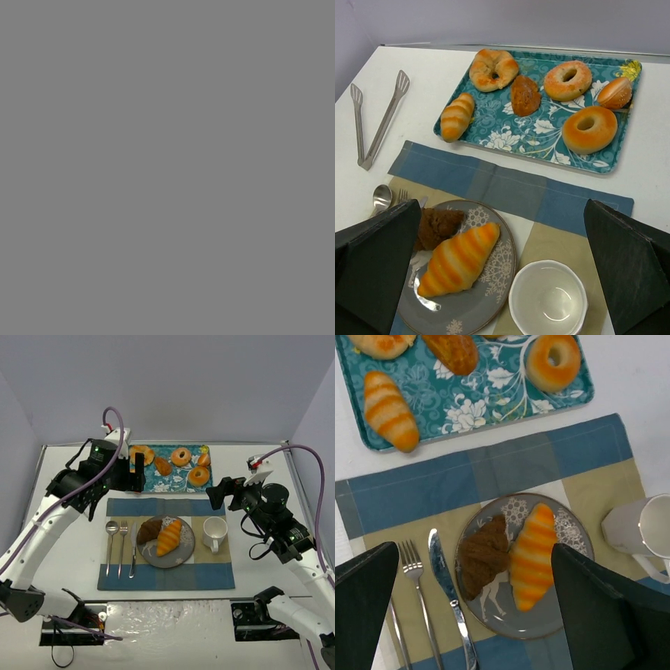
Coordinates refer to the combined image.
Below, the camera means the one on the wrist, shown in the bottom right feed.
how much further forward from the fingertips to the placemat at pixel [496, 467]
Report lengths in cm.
26.7 cm
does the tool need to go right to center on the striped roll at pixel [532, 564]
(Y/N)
Y
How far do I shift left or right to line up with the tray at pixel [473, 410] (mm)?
Left: 15 mm
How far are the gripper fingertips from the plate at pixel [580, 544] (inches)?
13.7 in
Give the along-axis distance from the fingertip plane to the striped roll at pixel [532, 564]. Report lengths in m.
0.122 m
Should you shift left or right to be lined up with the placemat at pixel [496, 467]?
Right
